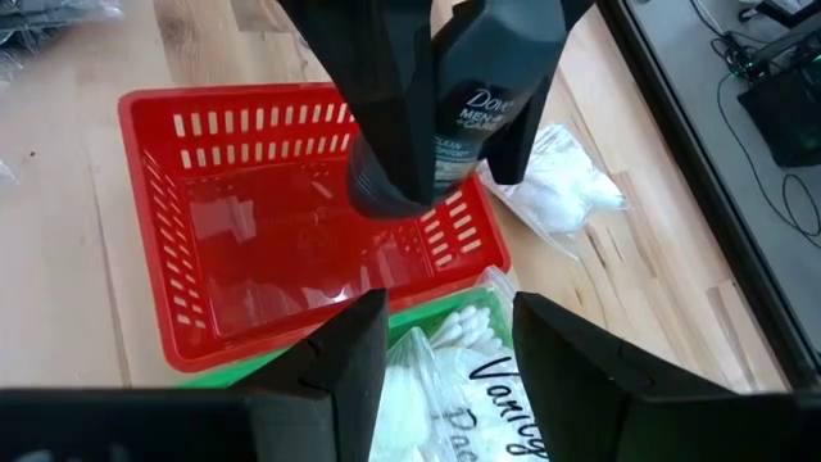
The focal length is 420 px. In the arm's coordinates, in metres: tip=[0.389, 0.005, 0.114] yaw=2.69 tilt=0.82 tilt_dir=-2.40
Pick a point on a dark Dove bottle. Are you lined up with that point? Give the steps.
Dark Dove bottle: at (456, 128)
Going straight down, the gripper lands at: (342, 353)
Error right in the picture ≈ -0.001 m
Error up in the picture ≈ 0.050 m
Picture right, in the arm's axes = (cos(yaw), sin(yaw)) = (cos(2.69), sin(2.69)) = (-0.900, 0.436)
Picture up, in the arm's axes = (-sin(yaw), cos(yaw)) = (-0.436, -0.900)
Move = error right × picture right + error up × picture up = -0.001 × (-0.900, 0.436) + 0.050 × (-0.436, -0.900) = (-0.021, -0.045) m
Goal = tip + move = (0.389, 0.005) + (-0.021, -0.045) = (0.368, -0.040) m
Length of the move = √((-0.021)² + (-0.045)²) = 0.050 m
Lined up (within 0.02 m)? 0.050 ≥ 0.02, so no
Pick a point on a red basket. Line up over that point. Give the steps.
Red basket: at (154, 231)
Going straight down, the gripper lands at: (342, 353)
Error right in the picture ≈ -0.086 m
Error up in the picture ≈ 0.034 m
Picture right, in the arm's axes = (cos(yaw), sin(yaw)) = (cos(2.69), sin(2.69)) = (-0.900, 0.436)
Picture up, in the arm's axes = (-sin(yaw), cos(yaw)) = (-0.436, -0.900)
Move = error right × picture right + error up × picture up = -0.086 × (-0.900, 0.436) + 0.034 × (-0.436, -0.900) = (0.063, -0.068) m
Goal = tip + move = (0.389, 0.005) + (0.063, -0.068) = (0.452, -0.063) m
Length of the move = √(0.063² + (-0.068)²) = 0.093 m
Lined up to begin with (within 0.02 m)? 0.093 ≥ 0.02, so no
